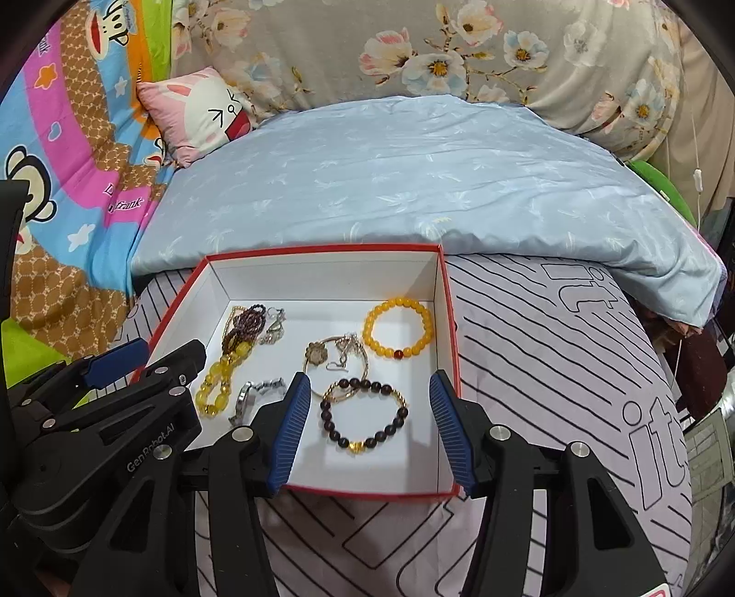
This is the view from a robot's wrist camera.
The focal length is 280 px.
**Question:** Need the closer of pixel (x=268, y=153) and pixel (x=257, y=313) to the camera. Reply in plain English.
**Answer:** Should be pixel (x=257, y=313).

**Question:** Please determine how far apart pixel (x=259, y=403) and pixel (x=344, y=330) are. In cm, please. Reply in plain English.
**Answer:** Around 9.8 centimetres.

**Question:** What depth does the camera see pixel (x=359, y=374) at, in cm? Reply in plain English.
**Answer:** It's about 22.1 centimetres away.

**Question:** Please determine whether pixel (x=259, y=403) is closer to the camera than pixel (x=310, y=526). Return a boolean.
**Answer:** false

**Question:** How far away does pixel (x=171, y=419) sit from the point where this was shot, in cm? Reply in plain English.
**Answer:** About 7.4 centimetres from the camera.

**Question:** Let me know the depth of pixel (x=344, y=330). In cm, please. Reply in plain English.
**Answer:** It's about 25.2 centimetres away.

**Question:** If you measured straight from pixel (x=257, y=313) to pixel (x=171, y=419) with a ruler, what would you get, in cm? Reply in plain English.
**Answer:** It comes to 20.0 centimetres.

